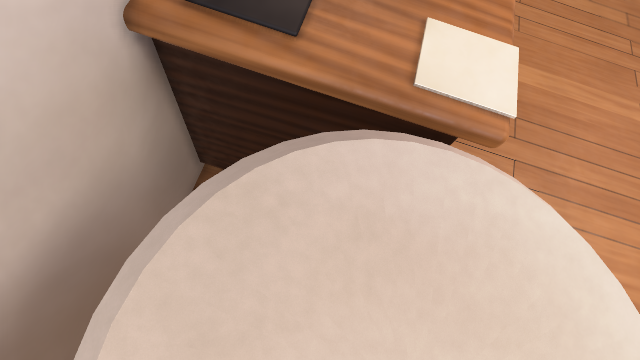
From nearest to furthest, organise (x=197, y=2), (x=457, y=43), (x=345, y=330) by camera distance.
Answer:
(x=345, y=330) < (x=197, y=2) < (x=457, y=43)

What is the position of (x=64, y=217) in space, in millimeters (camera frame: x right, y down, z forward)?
(-462, 68, 618)

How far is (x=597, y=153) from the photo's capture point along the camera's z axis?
1.635 metres

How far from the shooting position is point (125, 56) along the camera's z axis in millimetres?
645

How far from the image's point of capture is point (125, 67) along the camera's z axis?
0.655m

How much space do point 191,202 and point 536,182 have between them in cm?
154.7

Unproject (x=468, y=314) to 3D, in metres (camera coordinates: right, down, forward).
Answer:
(0.193, 0.175, 0.444)

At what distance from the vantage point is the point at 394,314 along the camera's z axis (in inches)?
16.93

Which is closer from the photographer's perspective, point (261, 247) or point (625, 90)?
point (261, 247)

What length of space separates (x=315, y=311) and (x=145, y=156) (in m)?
0.637

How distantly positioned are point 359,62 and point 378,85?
5.9 cm

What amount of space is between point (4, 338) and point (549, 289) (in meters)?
0.853

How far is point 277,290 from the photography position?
0.420 meters

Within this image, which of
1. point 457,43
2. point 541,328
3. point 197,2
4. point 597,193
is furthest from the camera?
point 597,193

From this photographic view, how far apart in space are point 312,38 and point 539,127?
4.814ft

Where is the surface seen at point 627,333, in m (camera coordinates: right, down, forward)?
(0.420, 0.210, 0.467)

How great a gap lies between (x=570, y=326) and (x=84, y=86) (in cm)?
81.3

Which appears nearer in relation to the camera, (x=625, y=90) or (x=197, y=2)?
(x=197, y=2)

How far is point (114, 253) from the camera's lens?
0.839 m

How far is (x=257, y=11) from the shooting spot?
0.627 m

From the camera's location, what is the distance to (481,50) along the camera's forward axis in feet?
2.239

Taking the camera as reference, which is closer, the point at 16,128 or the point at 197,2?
the point at 16,128

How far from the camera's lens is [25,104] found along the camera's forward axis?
46.7 cm
